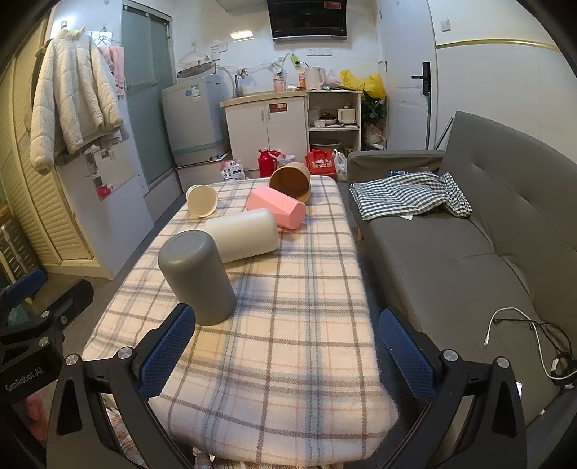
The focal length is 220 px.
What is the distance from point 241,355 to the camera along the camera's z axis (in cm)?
21.6

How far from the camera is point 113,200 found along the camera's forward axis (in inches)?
42.14

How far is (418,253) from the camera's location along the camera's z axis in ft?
1.976

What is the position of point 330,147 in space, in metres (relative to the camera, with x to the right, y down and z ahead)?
(0.386, -0.864, 1.869)

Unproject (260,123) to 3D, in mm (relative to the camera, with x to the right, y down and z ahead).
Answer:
(-245, -1042, 1731)

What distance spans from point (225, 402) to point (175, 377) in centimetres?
6.5

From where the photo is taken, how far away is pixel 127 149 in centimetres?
116.8

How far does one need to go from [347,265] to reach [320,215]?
0.146m

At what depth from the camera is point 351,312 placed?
0.249 meters

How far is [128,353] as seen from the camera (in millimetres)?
61

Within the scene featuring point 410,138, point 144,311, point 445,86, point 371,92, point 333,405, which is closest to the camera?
point 333,405

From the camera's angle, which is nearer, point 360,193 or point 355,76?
point 360,193

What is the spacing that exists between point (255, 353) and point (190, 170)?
206.1 cm

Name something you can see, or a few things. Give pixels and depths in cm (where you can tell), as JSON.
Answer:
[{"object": "white cable", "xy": [534, 328]}, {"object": "checked cloth", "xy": [407, 197], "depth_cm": 81.6}]

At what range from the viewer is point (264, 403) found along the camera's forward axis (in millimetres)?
170

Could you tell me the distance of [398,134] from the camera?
161.0cm

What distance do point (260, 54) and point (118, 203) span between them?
1.897 m

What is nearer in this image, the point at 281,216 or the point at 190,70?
the point at 281,216
